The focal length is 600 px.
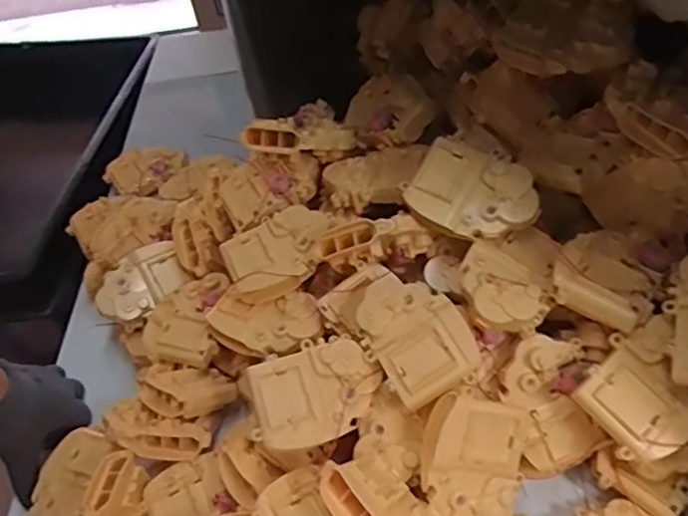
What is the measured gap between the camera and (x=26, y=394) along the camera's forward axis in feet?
1.57

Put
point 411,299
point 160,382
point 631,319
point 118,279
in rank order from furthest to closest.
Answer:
point 118,279 > point 160,382 > point 411,299 > point 631,319

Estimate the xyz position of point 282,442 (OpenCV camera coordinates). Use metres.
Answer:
(-0.043, 0.130, 0.419)

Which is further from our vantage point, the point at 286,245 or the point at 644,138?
the point at 286,245

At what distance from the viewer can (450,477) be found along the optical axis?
1.311 ft

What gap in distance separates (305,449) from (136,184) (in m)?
0.44

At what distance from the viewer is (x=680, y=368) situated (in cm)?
37.4

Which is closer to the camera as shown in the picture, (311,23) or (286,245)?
(286,245)

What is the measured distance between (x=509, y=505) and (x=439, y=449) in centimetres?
6.4

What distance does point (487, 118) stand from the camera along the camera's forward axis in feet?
1.58

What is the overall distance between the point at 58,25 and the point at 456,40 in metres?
2.29

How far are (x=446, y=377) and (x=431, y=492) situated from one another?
7.7 centimetres

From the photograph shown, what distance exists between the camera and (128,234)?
1.985ft

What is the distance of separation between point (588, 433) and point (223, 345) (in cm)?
30.2

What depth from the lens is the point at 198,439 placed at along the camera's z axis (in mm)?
494

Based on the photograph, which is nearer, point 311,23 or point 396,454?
point 396,454

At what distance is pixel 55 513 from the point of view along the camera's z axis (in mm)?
478

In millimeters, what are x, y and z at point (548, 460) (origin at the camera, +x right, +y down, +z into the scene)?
(151, 149, 439)

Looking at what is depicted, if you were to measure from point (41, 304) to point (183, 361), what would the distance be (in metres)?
0.28

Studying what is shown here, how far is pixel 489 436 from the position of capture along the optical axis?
1.339 feet

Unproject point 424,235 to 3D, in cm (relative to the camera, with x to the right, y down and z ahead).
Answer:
(6.5, -1.8, 48.3)

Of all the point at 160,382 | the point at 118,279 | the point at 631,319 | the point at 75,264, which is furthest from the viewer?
the point at 75,264

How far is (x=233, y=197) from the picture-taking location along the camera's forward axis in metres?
0.57
